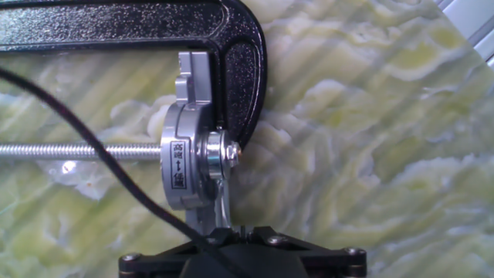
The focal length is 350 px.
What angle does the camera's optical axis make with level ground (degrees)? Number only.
80
